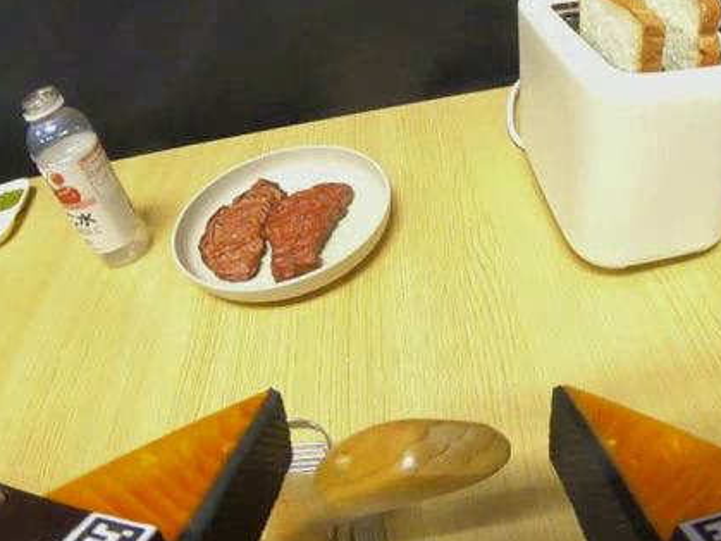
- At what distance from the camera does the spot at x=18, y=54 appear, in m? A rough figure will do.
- 0.59 m.
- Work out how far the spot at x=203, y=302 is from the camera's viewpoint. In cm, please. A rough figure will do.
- It's roughly 46 cm from the lens.
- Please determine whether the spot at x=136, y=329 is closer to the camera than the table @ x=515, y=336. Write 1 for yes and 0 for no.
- 0
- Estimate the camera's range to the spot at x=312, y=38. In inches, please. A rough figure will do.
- It's 23 in away.
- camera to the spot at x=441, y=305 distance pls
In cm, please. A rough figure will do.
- Its depth is about 39 cm.
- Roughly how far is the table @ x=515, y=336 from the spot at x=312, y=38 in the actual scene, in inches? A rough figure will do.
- Somewhere around 18 in.
